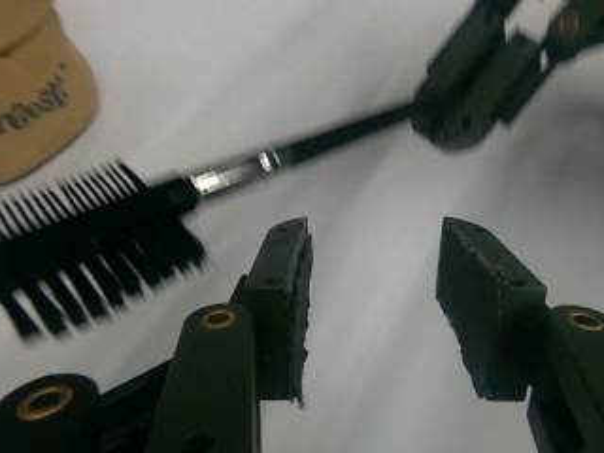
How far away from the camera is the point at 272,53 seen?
265mm

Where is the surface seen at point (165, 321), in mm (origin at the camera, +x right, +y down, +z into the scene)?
(-57, 40, 179)

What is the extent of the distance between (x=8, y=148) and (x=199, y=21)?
14.4cm

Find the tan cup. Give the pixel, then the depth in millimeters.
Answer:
(4, 93), 171 millimeters

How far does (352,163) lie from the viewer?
0.230 m

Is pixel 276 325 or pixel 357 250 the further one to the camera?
pixel 357 250

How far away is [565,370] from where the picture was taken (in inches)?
2.25

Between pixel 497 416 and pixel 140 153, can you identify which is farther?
pixel 140 153

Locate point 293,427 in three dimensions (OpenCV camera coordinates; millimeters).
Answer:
(-3, 80, 163)

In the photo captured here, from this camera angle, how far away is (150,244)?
12.9 cm

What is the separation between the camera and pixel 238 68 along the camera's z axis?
0.838 feet

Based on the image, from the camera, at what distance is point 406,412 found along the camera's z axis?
0.553 ft

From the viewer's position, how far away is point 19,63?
17.0cm

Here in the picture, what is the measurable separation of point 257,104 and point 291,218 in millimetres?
78

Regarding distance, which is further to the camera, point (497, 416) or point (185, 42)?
point (185, 42)

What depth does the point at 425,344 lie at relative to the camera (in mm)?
184

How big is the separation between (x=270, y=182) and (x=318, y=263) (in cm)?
5.2

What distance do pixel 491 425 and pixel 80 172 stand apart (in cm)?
22.4
